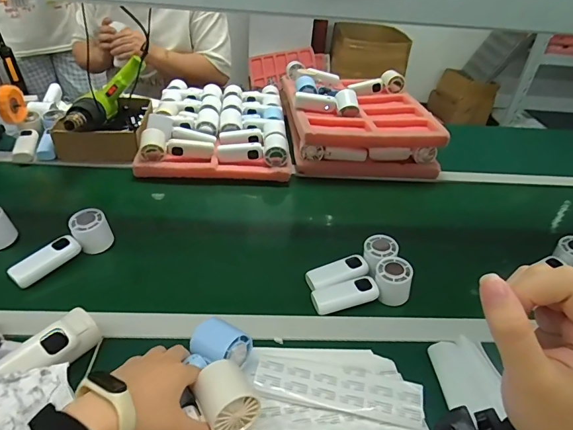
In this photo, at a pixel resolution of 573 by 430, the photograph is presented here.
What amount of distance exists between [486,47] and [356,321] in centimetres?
250.1

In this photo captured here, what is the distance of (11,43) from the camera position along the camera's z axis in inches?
51.60

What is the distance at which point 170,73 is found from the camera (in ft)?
3.93

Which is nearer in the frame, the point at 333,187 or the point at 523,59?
the point at 333,187

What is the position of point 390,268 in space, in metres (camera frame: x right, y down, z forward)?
(0.157, 0.081, 0.600)

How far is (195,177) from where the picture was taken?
0.84 m

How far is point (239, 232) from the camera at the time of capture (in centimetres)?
67.2

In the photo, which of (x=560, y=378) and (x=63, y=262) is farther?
(x=63, y=262)

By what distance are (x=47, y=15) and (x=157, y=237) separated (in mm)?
1086

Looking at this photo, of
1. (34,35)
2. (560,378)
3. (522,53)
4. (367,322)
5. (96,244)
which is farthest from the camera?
(522,53)

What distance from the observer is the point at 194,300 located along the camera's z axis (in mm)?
660

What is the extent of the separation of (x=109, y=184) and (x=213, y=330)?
21.69 inches

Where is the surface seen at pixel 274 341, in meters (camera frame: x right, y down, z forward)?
(-0.016, 0.169, 0.535)

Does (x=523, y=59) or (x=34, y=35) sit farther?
(x=523, y=59)

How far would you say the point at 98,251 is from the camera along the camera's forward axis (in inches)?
25.22

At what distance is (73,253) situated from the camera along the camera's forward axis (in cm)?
61.7

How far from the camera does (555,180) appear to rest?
898mm

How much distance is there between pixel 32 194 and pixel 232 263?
0.53 meters

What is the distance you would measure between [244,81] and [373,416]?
2.40 meters

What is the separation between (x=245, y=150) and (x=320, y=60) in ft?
5.65

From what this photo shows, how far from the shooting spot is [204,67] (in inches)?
46.72

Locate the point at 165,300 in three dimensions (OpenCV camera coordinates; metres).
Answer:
(-0.201, 0.141, 0.659)

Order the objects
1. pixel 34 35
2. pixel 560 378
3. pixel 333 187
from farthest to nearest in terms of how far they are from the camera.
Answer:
pixel 34 35
pixel 333 187
pixel 560 378
